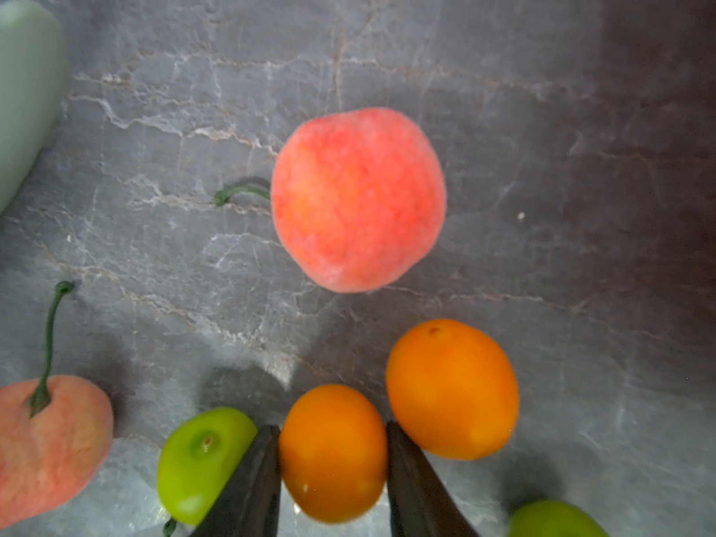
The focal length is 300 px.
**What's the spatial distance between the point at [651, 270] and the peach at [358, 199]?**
My estimate is 3.8 in.

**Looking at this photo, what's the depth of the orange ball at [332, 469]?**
Close to 3.0 in.

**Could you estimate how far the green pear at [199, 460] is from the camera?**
I'd estimate 3.3 in.

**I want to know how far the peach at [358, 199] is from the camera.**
Somewhere near 2.3 in.

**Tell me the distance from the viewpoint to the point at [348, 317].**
4.0 in from the camera.

